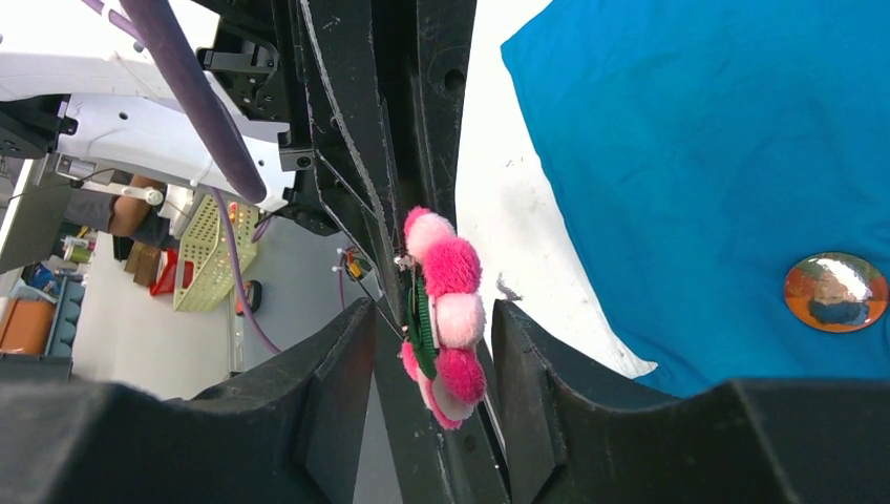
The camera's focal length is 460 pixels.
### Which side of the image is free of the round orange pin, left or right?
Left.

### To drag the round orange pin away from the centre of the photo, which way should it be pulled, left or right?
Right.

